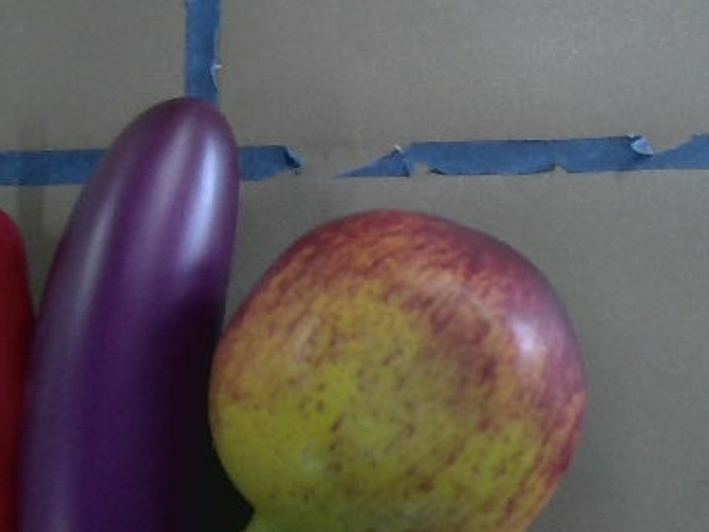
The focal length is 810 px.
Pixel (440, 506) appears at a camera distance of 14.5 cm.
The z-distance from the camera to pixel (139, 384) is 18.2 cm.
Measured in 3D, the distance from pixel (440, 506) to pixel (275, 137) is 12.1 cm.
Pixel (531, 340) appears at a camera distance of 15.1 cm.
